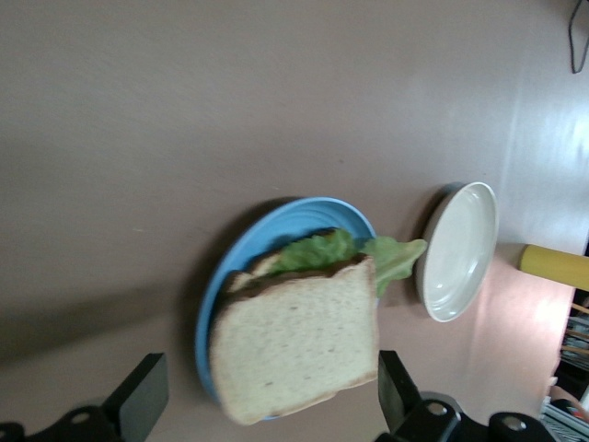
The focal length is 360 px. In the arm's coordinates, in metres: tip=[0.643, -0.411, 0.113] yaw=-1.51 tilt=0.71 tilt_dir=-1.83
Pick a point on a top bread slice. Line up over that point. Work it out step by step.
Top bread slice: at (295, 336)
Spot straight below the gripper: (177, 277)
Offset right in the picture ≈ 0.072 m
Offset up in the picture ≈ -0.058 m
Picture right, in the arm's axes = (cos(yaw), sin(yaw)) = (cos(-1.51), sin(-1.51)) = (0.061, -0.998)
Picture up, in the arm's axes = (-sin(yaw), cos(yaw)) = (0.998, 0.061)
Move = offset right × picture right + offset up × picture up = 0.072 × (0.061, -0.998) + (-0.058) × (0.998, 0.061) = (-0.053, -0.075) m
Goal = tip + move = (0.643, -0.411) + (-0.053, -0.075) = (0.590, -0.486) m
Distance to move = √((-0.053)² + (-0.075)²) = 0.092 m
Lined up before moving (within 0.02 m)? 0.092 ≥ 0.02, so no
